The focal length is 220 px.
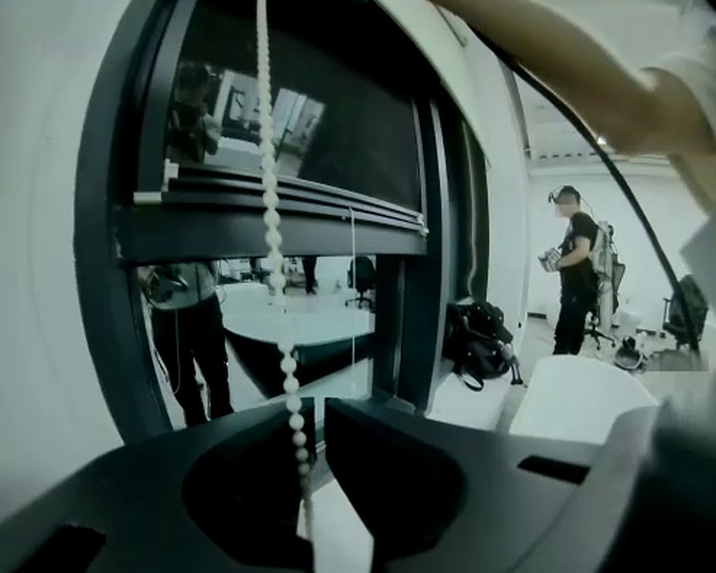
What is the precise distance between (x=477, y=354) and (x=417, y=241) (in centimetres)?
63.8

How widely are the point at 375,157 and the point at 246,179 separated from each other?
1.046 feet

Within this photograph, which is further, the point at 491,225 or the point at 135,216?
the point at 491,225

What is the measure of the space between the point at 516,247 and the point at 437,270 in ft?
2.444

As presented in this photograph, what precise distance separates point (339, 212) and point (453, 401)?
81.6 cm

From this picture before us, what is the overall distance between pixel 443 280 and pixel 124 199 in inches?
28.48

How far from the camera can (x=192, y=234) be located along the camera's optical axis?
21.3 centimetres

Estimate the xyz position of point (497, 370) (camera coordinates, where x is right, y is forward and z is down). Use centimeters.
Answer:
(63.3, 88.8, 36.8)

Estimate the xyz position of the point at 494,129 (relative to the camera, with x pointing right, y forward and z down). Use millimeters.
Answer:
(778, 990, -849)

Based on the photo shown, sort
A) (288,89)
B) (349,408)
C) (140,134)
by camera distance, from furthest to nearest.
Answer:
(288,89) → (140,134) → (349,408)

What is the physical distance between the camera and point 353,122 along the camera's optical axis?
40.5 centimetres

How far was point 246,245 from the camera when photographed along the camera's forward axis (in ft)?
0.872

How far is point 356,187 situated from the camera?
0.429 meters

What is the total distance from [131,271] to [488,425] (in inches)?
39.28

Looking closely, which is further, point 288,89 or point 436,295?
point 436,295

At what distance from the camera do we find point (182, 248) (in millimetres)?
206

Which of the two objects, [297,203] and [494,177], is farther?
[494,177]

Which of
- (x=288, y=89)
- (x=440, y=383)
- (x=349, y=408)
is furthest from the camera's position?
(x=440, y=383)

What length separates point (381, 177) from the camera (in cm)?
48.3

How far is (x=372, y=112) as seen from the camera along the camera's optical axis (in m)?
0.443

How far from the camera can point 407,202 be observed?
22.26 inches

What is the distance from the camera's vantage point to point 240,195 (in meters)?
0.252

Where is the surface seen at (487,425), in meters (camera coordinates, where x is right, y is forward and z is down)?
(0.464, 0.646, 0.473)
